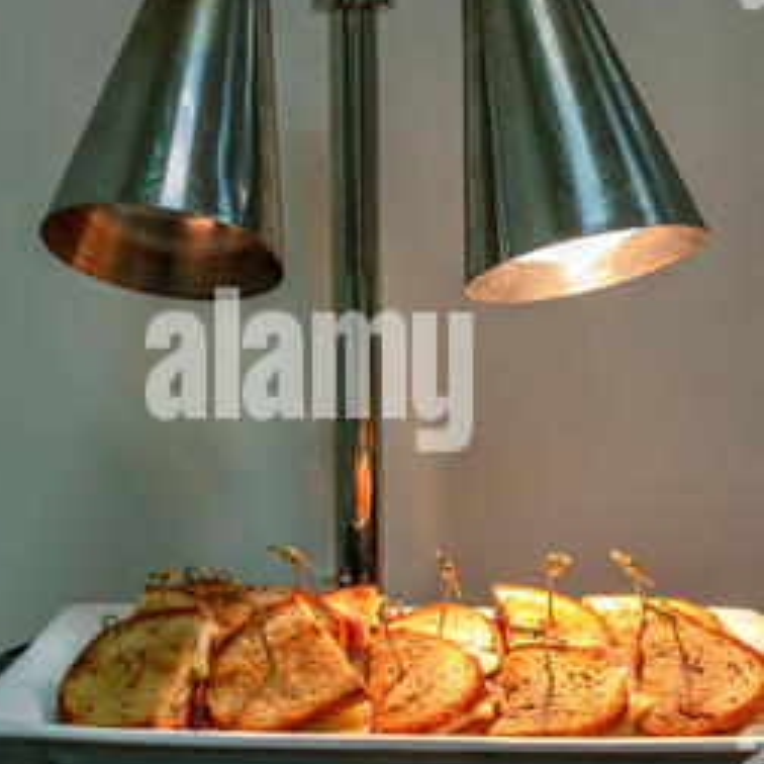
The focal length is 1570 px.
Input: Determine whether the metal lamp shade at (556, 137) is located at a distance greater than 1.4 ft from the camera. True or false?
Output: True
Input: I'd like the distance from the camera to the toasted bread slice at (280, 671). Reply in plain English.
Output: That's 3.4 ft.
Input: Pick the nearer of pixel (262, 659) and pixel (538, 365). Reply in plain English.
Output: Pixel (262, 659) is closer to the camera.
